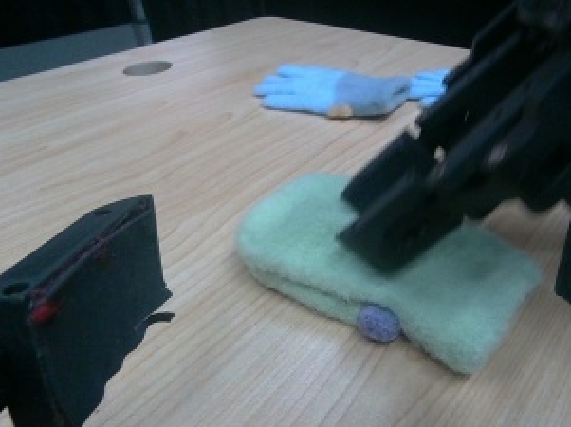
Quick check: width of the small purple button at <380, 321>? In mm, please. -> About 11 mm.
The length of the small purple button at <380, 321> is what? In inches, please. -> About 0.6 in.
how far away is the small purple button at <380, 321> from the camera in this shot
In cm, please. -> About 14.5 cm.
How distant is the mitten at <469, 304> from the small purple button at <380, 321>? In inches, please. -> About 1.2 in.
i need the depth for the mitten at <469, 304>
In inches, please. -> About 5.6 in.
